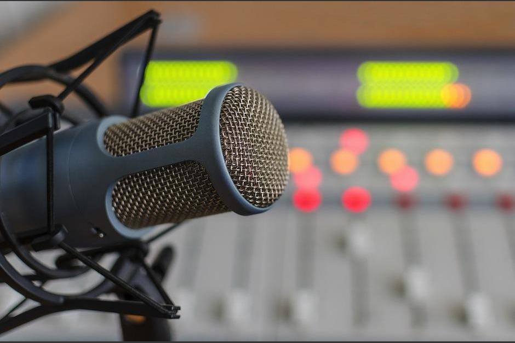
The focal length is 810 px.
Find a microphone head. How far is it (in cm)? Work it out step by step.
Location: (192, 177)
Opposite edges: (113, 187), (284, 136)
Apparent size = sqrt((284 - 113)**2 + (187 - 136)**2) = 178 px
True size ~ 6.9 cm
Distance from the camera = focal length * true size / apparent size = 810 * 6.9 / 178 = 31.4 cm
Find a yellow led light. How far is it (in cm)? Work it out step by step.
Location: (411, 86)
Opposite edges: (358, 79), (469, 89)
Apparent size = sqrt((469 - 358)**2 + (89 - 79)**2) = 111 px
True size ~ 9.4 cm
Distance from the camera = focal length * true size / apparent size = 810 * 9.4 / 111 = 68.6 cm
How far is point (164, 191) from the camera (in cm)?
31.8
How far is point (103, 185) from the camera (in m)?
0.323
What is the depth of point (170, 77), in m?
0.721
